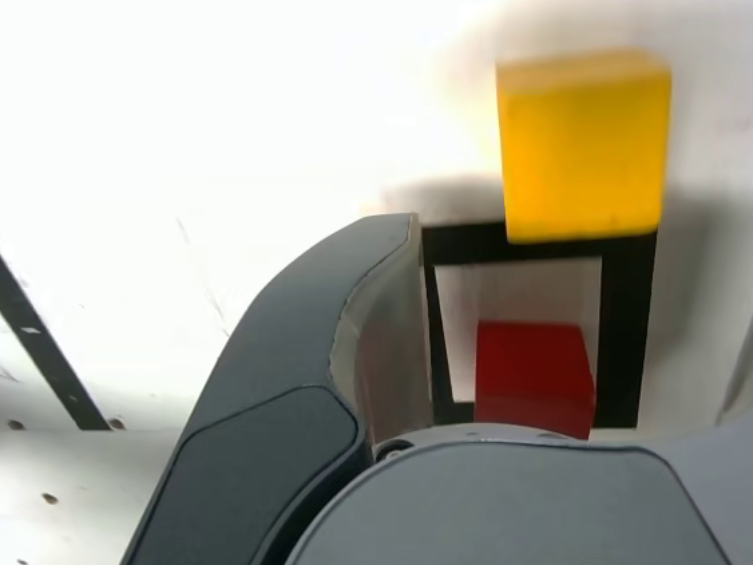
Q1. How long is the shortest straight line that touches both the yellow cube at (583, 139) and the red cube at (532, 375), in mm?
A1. 57

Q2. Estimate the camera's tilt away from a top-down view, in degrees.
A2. 35

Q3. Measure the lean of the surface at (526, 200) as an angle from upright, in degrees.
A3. 89

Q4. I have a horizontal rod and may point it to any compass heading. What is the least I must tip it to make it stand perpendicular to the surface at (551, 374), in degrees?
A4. 0

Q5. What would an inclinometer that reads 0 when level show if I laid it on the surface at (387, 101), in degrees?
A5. 0

